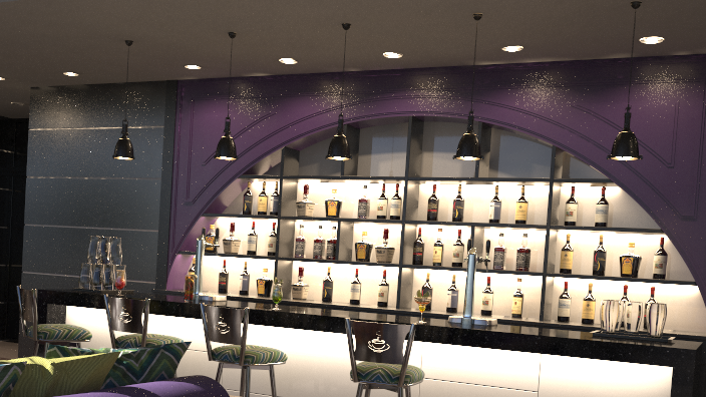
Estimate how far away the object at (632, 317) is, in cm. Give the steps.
Endpoints: (631, 301), (632, 333)
Real size ≈ 18.3 cm
Size in pixels = √((632 − 631)² + (333 − 301)²) = 32 px
Focal length ≈ 890 px
Distance = focal length × real size ÷ size in pixels = 890 × 18.3 ÷ 32 = 509.0 cm
